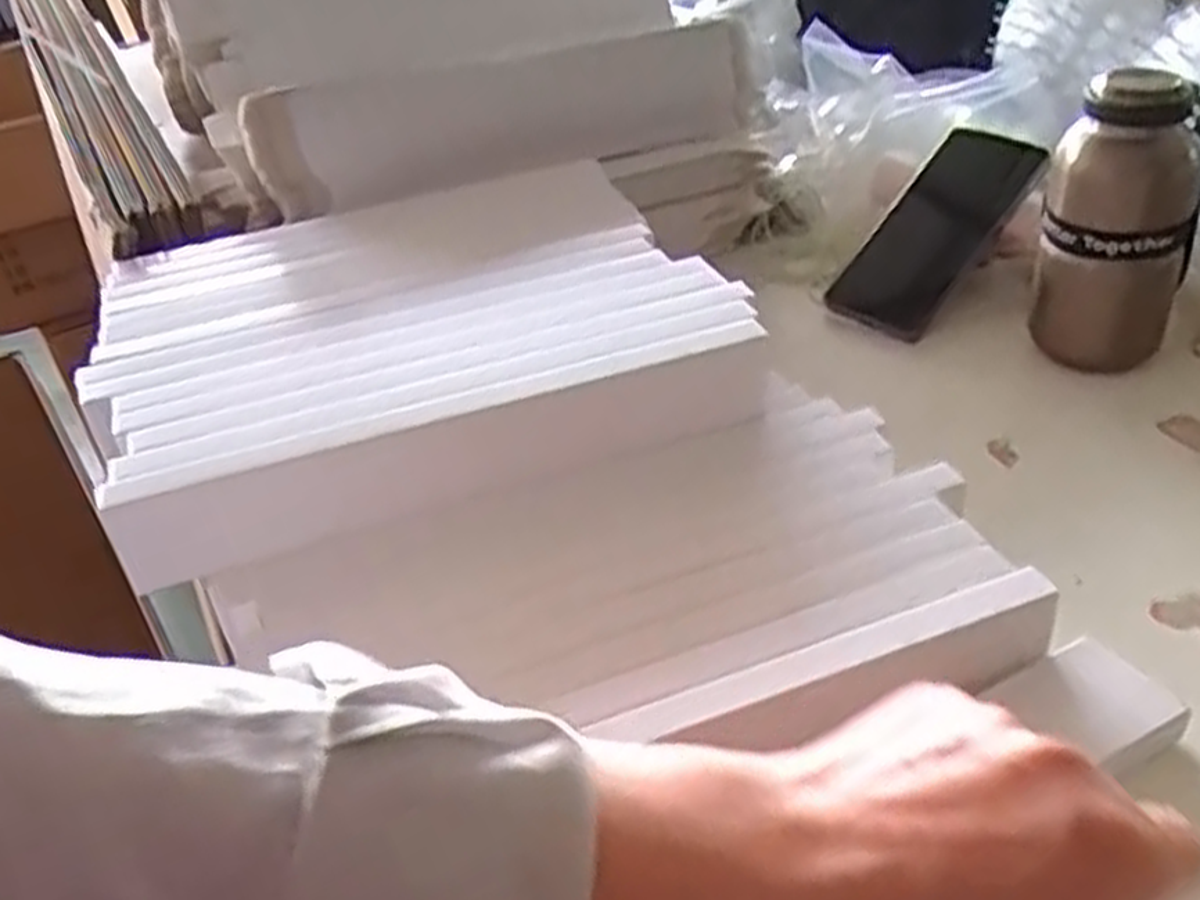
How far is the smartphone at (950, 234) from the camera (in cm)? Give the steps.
Opposite edges: (1011, 137), (865, 325)
True size across the view: about 15.8 cm
Size in the image = sqrt((1011 - 865)^2 + (325 - 137)^2) = 238 px
Focal length: about 1110 px
Depth = focal length * true size / size in the image = 1110 * 15.8 / 238 = 73.7 cm
